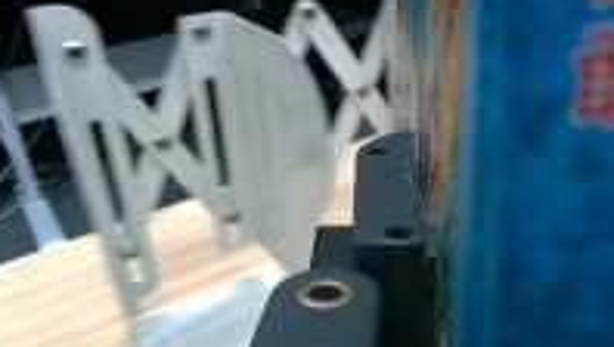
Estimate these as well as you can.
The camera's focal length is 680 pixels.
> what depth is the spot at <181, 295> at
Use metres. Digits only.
0.403
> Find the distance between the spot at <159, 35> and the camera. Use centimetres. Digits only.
218.7
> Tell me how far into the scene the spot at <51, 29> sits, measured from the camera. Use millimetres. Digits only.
299
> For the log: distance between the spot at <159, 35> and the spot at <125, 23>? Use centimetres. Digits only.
11.0
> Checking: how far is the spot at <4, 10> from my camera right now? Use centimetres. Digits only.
195.1
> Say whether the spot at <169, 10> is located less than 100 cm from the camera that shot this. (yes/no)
No
